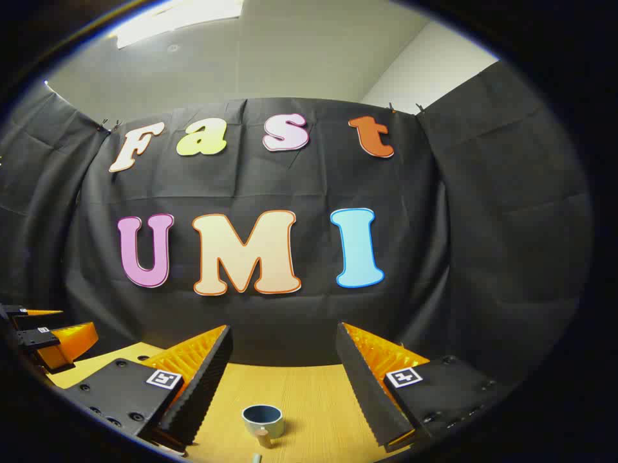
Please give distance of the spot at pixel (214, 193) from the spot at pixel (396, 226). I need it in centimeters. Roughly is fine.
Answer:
About 69 cm.
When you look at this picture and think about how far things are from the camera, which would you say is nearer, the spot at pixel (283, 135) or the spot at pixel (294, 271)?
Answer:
The spot at pixel (294, 271).
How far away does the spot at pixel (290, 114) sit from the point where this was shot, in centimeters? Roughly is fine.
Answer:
About 88 cm.
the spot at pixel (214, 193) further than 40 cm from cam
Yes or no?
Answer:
Yes.
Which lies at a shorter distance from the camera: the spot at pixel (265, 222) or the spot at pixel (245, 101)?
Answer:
The spot at pixel (265, 222).
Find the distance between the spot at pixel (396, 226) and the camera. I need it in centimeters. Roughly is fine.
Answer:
About 73 cm.
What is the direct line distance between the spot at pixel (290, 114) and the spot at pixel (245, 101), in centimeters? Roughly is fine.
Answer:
About 25 cm.
